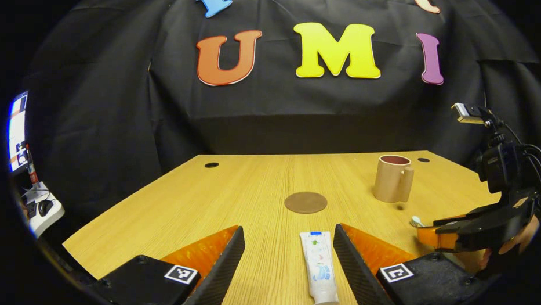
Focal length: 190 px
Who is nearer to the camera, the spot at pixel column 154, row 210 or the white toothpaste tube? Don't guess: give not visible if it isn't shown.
white toothpaste tube
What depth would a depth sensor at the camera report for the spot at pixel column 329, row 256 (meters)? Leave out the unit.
0.195
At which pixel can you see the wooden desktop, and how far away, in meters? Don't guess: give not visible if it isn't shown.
column 247, row 190, 0.436m
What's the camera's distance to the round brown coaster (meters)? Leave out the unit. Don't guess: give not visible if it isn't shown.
0.367
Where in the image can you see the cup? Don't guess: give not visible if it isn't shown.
column 393, row 178
